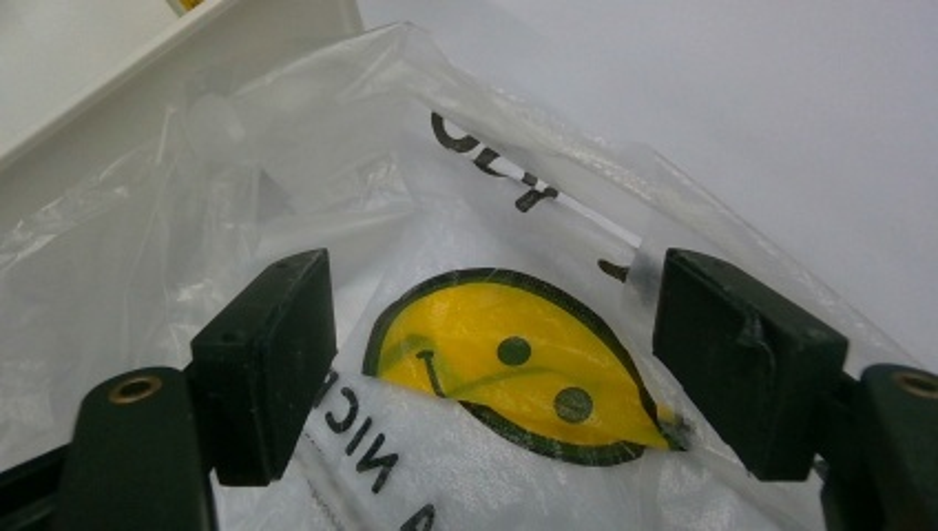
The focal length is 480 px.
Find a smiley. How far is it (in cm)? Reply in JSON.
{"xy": [514, 375], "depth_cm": 16.6}
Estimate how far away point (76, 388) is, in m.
0.159
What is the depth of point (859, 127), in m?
0.182
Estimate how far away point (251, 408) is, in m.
0.068
